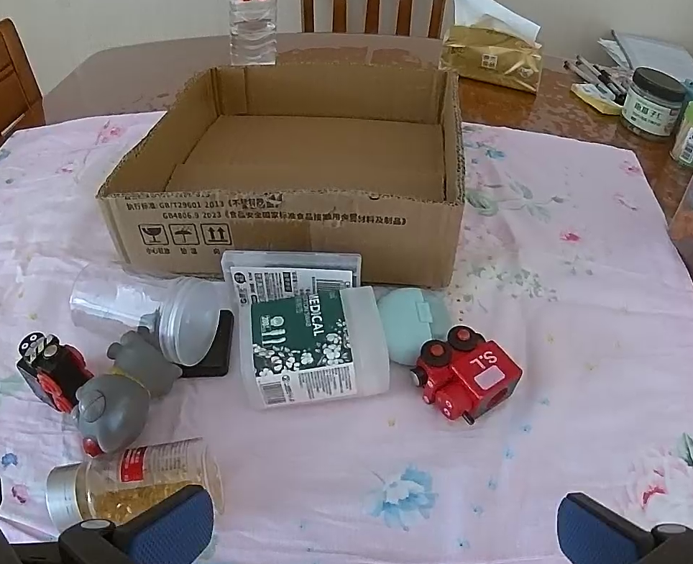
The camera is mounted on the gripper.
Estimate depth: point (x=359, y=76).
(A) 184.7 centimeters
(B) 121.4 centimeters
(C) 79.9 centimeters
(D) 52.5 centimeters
(D) 52.5 centimeters
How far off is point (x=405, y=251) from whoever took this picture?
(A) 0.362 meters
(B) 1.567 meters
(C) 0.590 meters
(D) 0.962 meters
(A) 0.362 meters
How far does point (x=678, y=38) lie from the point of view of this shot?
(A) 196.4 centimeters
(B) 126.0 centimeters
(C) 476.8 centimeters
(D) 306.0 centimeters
(B) 126.0 centimeters
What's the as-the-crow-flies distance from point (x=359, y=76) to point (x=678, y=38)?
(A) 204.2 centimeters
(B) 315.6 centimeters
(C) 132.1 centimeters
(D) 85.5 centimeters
(C) 132.1 centimeters
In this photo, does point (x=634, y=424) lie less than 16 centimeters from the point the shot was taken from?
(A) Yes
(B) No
(B) No
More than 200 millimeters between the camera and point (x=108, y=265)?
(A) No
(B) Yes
(B) Yes
